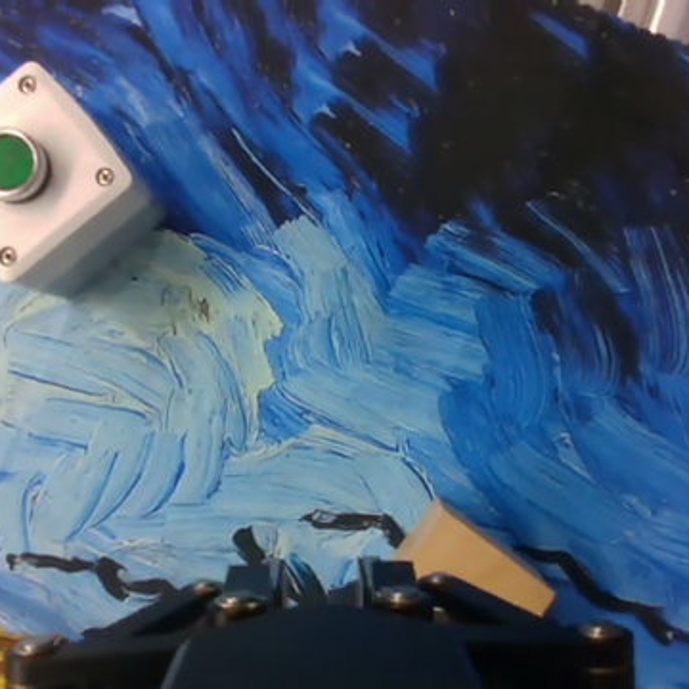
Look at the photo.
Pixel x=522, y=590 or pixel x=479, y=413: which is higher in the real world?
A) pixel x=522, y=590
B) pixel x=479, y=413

A) pixel x=522, y=590

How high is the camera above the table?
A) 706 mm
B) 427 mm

B) 427 mm

